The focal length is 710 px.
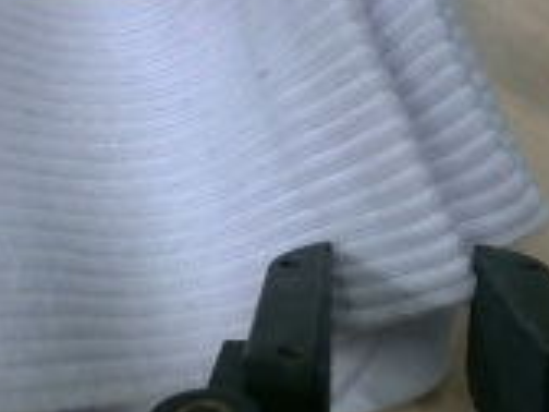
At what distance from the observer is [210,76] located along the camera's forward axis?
0.362 feet

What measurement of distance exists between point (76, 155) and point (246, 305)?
3.3cm

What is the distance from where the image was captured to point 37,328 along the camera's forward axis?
0.09m

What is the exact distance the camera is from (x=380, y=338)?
102mm

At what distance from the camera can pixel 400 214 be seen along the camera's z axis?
94 millimetres

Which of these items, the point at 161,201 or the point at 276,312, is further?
the point at 161,201

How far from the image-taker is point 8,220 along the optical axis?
9.5cm

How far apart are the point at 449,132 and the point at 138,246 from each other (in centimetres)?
4.7

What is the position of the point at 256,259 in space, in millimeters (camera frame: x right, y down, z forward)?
(-2, 8, 101)

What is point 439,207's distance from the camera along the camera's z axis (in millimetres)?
93

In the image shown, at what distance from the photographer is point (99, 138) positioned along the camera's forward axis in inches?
4.32

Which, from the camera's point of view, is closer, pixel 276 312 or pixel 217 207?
pixel 276 312

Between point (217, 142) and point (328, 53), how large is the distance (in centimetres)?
2.2

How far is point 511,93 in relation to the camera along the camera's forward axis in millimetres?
126

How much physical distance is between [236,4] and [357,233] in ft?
0.13

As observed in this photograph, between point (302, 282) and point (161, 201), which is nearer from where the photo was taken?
point (302, 282)

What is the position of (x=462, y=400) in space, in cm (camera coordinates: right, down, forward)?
(3.3, 3.4, 11.8)

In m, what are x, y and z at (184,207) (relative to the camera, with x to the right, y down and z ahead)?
(-0.013, 0.000, 0.107)

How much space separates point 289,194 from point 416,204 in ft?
0.06

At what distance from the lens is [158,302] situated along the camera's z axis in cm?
10.2

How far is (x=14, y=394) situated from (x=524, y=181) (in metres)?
0.07
